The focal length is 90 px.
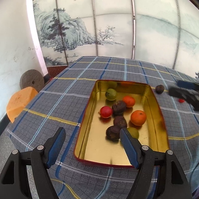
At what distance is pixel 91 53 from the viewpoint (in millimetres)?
1155

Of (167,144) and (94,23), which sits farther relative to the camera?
(94,23)

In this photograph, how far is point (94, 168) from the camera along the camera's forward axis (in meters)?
0.15

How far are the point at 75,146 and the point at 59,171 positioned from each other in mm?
80

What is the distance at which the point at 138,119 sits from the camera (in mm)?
201

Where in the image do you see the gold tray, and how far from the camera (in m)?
[159, 113], 0.193 m

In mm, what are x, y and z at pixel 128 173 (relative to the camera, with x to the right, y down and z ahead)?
(61, 141, 135)

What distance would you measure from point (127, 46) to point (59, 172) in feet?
3.49

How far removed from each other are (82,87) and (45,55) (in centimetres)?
147.7

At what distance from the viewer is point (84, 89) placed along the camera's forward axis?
338 mm

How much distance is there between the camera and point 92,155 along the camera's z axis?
16.8 cm

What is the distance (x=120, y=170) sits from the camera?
0.14m

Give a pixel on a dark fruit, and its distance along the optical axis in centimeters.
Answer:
[160,89], 30.1 centimeters

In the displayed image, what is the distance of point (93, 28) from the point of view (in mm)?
916

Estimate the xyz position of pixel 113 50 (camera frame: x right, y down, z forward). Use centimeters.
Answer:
(17.2, -55.7, 97.2)

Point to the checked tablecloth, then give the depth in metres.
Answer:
[64,97], 0.309 metres

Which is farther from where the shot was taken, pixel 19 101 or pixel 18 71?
pixel 18 71

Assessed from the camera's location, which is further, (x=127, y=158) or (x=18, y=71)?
(x=18, y=71)

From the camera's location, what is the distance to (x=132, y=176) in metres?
0.13

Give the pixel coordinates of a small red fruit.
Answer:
[181,100]

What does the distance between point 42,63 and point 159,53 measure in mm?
1790
